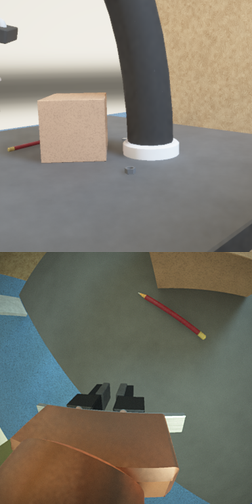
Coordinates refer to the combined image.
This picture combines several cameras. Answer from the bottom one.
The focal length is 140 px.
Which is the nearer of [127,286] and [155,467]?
[155,467]

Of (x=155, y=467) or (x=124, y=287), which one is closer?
(x=155, y=467)

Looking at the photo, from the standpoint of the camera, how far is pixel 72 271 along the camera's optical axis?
0.188 meters

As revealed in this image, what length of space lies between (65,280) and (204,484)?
1.732 feet

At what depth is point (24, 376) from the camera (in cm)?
142.5

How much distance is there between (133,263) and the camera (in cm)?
15.7

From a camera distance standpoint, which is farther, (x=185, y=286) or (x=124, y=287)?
(x=124, y=287)

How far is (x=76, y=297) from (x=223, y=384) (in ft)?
0.905

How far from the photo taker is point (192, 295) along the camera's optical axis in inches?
5.74

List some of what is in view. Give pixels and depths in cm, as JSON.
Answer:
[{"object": "pen", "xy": [174, 315], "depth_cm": 15.5}]

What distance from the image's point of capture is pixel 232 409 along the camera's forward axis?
162 mm

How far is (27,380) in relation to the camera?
1.427 metres

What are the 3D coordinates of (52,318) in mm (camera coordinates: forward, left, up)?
(221, 146, 115)

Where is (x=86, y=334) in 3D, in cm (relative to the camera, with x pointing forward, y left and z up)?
(20.6, 6.5, 6.9)

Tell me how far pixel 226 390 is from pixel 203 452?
0.125 meters

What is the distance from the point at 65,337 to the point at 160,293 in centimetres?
17.4

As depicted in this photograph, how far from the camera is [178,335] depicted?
166 mm

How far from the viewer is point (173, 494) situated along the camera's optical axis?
1199mm
